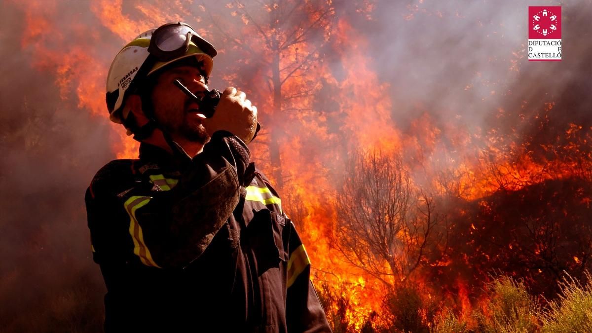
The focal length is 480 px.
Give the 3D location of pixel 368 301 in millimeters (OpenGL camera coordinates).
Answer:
(1577, -2939, -10477)

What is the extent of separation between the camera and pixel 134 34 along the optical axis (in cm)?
1462

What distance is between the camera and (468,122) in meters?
15.6

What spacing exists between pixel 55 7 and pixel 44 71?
185 cm

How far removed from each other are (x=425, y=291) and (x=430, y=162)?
4.83m

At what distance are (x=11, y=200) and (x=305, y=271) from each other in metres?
13.7

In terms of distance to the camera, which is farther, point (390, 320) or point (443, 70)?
point (443, 70)

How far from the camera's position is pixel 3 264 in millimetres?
12305

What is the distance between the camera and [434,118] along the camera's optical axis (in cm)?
1596

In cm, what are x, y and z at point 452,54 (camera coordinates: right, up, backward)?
(530, 380, -1630)

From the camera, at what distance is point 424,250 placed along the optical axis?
1195 centimetres

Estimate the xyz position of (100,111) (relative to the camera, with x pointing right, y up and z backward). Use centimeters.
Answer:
(-574, 161, -1409)

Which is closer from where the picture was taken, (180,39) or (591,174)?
(180,39)

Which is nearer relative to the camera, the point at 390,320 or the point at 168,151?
the point at 168,151

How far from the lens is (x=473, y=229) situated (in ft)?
45.6

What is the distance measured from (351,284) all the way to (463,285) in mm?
3665

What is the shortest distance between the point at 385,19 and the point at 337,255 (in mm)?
9454

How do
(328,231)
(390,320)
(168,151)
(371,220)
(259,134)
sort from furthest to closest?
(259,134) → (328,231) → (371,220) → (390,320) → (168,151)

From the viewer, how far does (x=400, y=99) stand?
53.1 ft

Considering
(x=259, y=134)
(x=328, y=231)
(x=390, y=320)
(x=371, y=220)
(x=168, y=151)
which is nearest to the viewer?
(x=168, y=151)

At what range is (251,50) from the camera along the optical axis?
14.9m

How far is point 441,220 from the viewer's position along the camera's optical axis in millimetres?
12203

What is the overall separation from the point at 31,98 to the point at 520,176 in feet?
47.8
